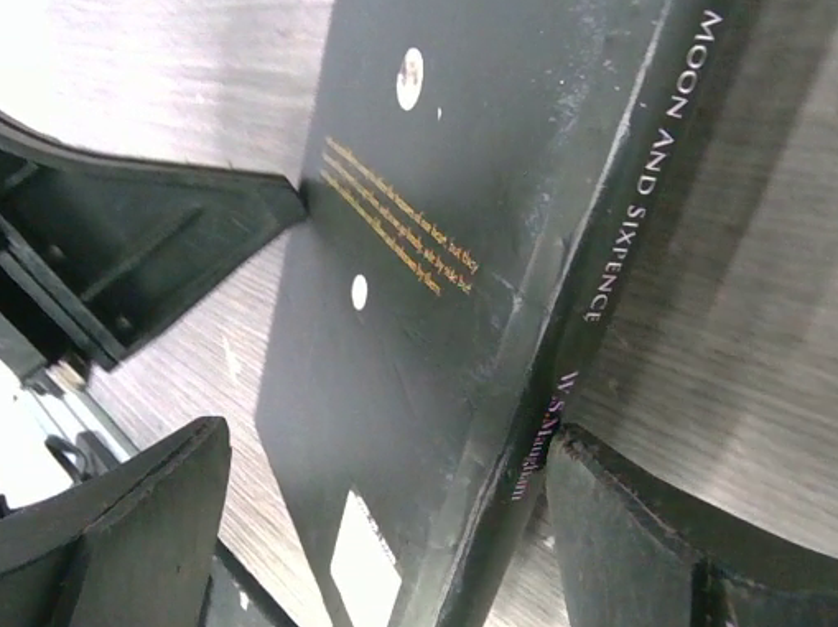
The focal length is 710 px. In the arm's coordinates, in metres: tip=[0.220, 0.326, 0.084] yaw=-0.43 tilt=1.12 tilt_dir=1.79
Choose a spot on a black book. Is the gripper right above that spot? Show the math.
Black book: pixel (519, 61)
Going straight down, the gripper lands at: (455, 425)
Gap right in the image ≈ 0.016 m
Gap up in the image ≈ 0.077 m
Image right, in the arm's axes = (cos(yaw), sin(yaw)) = (cos(-0.43), sin(-0.43)) = (0.909, -0.417)
Image up, in the arm's axes = (-sin(yaw), cos(yaw)) = (0.417, 0.909)
Move = gap right * image right + gap up * image up = 0.016 * (0.909, -0.417) + 0.077 * (0.417, 0.909) = (0.047, 0.063) m
Target = tip + move = (0.220, 0.326) + (0.047, 0.063) = (0.267, 0.389) m
Distance to move = sqrt(0.047^2 + 0.063^2) = 0.079 m
Lined up (within 0.02 m)? 0.079 >= 0.02, so no
